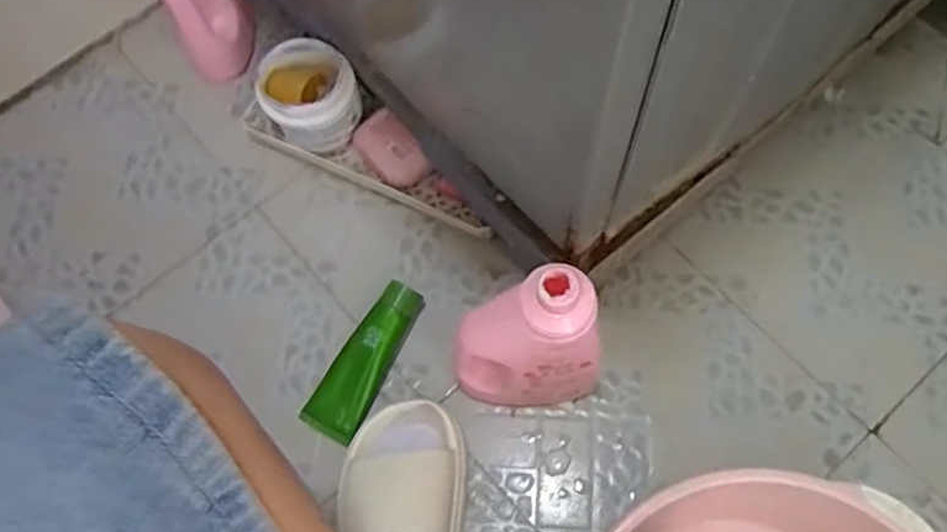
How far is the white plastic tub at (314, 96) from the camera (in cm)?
75.6
